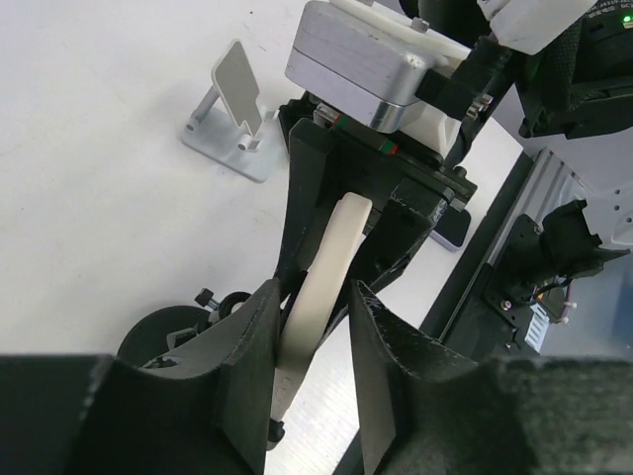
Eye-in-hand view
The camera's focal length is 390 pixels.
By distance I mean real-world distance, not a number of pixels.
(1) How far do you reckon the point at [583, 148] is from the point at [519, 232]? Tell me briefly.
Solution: Roughly 26.3 centimeters in a straight line.
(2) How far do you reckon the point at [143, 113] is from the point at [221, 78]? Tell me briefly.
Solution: Roughly 13.5 centimeters in a straight line.
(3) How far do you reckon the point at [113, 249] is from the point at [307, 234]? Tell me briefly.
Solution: Roughly 25.9 centimeters in a straight line.
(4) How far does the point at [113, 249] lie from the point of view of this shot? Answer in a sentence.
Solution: The camera is 37.4 centimeters from the point at [113, 249].
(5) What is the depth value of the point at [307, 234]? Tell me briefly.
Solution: Roughly 20.1 centimeters.
